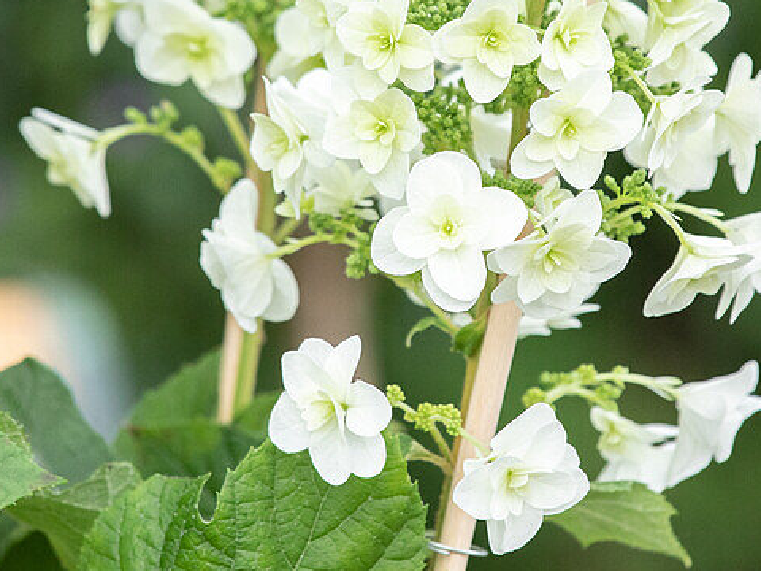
**I'm curious how wide the white flower at (x=446, y=229) is. Tell me briefly.**
It's about 3.5 cm across.

